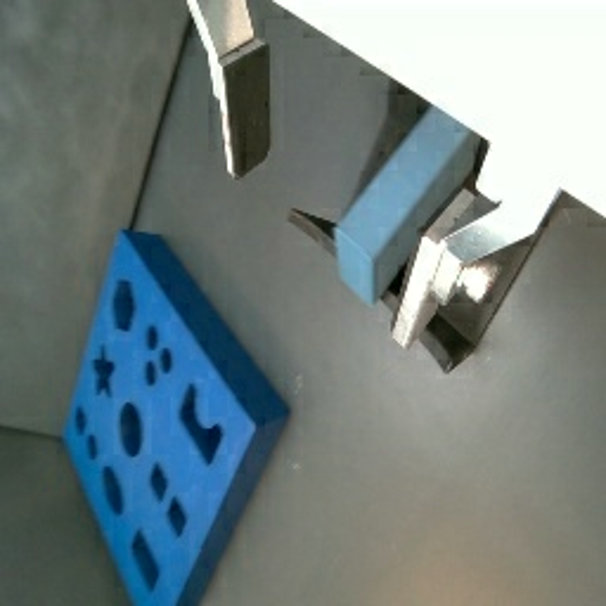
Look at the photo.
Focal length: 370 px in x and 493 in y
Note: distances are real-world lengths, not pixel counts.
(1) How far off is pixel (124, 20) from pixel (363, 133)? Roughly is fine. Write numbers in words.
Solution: twenty-eight centimetres
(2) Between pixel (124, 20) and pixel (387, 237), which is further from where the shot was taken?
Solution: pixel (124, 20)
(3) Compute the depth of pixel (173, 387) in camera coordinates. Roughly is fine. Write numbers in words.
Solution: thirty-four centimetres
